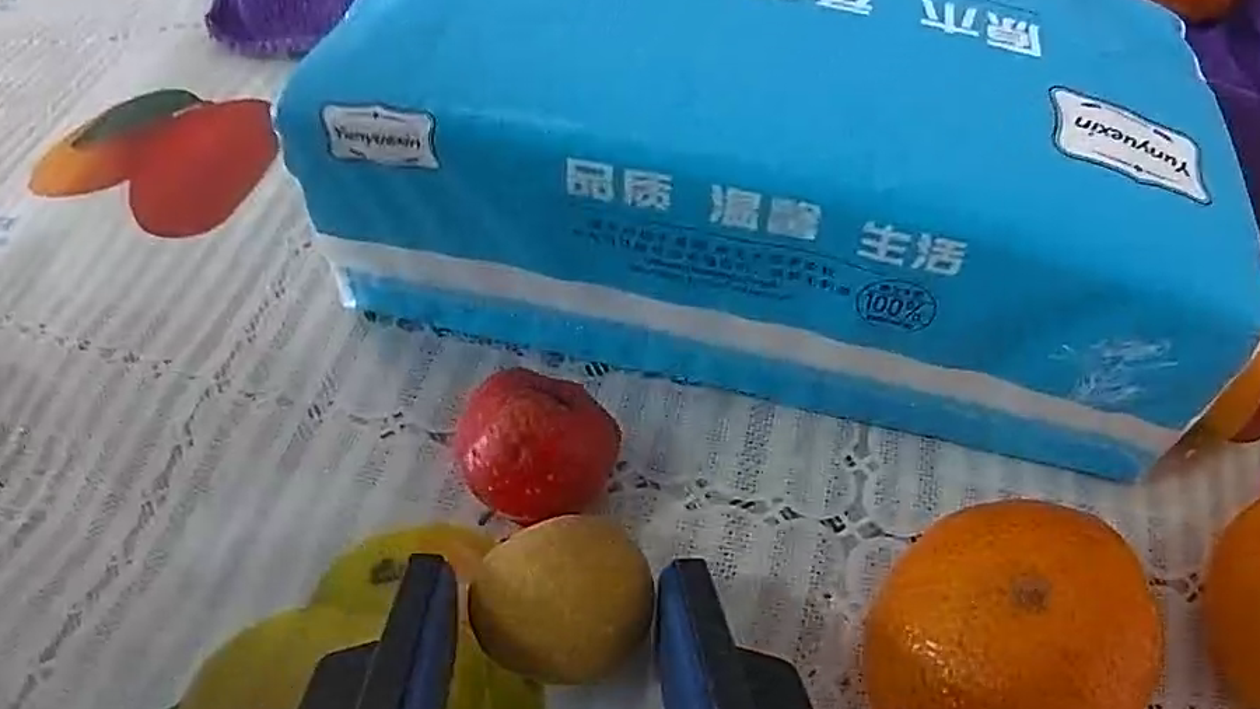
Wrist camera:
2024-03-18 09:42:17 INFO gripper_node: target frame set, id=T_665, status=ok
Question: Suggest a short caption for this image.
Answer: Gripper picking fruit from a table

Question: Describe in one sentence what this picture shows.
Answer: A gripper reaches around a small round fruit on a patterned tablecloth, with other fruit and a blue Yunyuexin package nearby.

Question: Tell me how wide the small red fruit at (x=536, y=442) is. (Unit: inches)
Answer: 1.0 inches

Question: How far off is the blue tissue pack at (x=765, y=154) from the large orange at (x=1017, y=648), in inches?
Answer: 2.8 inches

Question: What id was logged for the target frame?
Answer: T_665

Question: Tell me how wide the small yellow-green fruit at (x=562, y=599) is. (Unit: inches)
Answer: 1.0 inches

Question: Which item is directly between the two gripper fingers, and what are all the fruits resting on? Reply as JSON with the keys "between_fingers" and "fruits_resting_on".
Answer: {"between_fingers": "small yellow-green fruit", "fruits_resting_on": "white patterned tablecloth"}

